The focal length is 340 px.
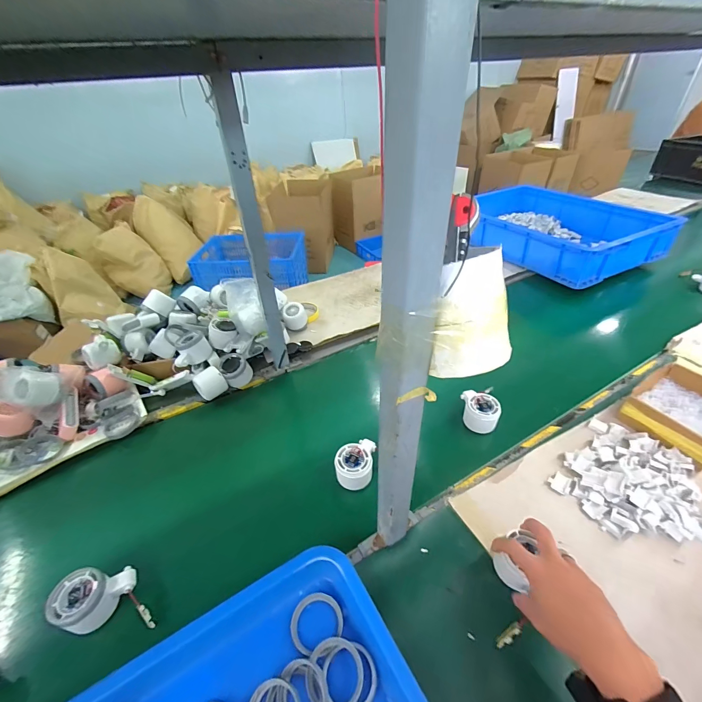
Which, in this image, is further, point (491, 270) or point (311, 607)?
point (311, 607)

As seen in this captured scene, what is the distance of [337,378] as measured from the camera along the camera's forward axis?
0.811 metres

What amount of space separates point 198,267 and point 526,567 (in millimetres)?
2131

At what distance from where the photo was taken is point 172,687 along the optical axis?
1.219 ft

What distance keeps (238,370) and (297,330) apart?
0.203m

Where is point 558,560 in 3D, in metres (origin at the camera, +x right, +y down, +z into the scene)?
(0.226, 0.227, 0.371)

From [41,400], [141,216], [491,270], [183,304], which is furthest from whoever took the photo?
[141,216]

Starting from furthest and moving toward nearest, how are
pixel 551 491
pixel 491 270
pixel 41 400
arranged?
1. pixel 41 400
2. pixel 551 491
3. pixel 491 270

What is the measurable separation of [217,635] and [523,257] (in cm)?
115.8

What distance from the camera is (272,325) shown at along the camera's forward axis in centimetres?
68.8

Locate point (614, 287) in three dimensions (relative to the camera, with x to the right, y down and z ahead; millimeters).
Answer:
(878, -212, 1139)

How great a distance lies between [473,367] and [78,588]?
0.529 metres

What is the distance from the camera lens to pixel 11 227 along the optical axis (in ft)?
5.862

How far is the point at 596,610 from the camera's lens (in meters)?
0.316

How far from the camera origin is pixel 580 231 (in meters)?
1.304

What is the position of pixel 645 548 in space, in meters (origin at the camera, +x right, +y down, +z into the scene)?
(0.397, 0.265, 0.459)

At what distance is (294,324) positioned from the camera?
842 mm

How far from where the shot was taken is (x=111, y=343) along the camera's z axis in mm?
696

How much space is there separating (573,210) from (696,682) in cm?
138.0

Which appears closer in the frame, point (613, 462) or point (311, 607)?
point (311, 607)

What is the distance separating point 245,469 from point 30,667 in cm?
36.8

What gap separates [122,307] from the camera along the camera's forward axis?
208.5cm

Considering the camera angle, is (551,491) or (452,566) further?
(551,491)
